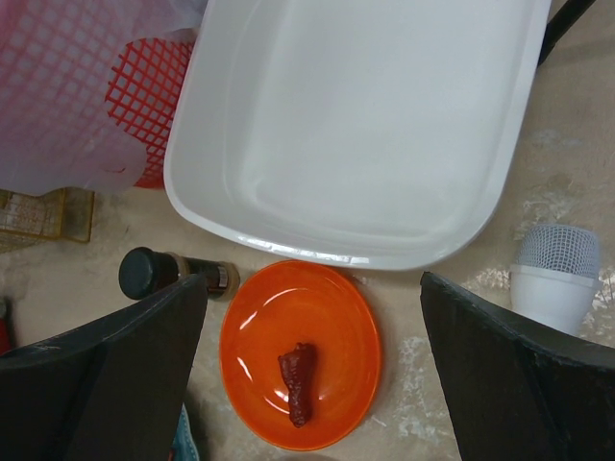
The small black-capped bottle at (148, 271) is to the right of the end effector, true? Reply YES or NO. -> NO
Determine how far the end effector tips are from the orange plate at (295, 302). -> About 18.4 centimeters
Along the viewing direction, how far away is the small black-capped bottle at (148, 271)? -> About 27.8 centimeters
